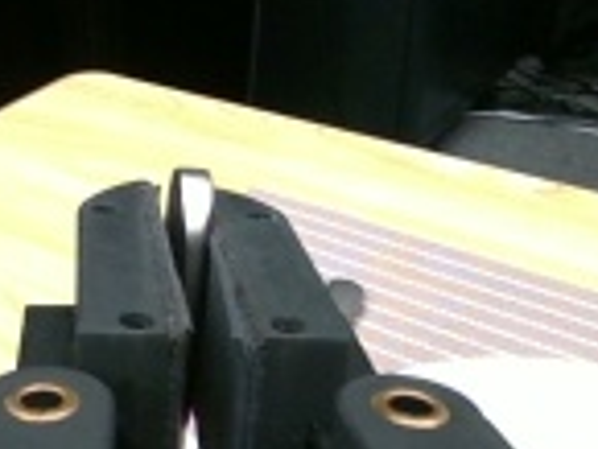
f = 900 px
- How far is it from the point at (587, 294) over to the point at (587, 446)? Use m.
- about 0.103 m
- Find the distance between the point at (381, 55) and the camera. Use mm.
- about 1589 mm
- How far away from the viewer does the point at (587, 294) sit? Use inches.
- about 16.9 in
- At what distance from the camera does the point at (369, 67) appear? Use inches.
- about 63.1 in
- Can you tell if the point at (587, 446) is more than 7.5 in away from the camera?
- yes
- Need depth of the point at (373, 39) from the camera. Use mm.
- about 1576 mm
